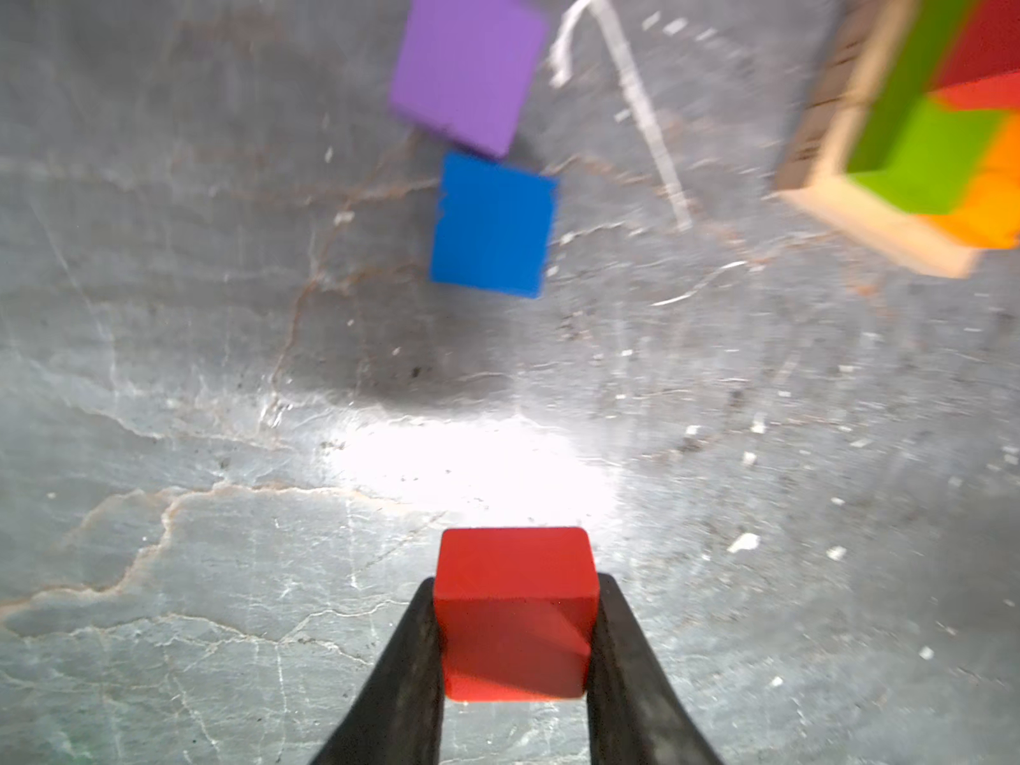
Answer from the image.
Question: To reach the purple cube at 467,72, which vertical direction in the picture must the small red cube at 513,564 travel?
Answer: Up.

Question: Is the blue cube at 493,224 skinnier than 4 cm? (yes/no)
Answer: Yes.

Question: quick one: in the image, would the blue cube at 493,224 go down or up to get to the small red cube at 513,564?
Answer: Down.

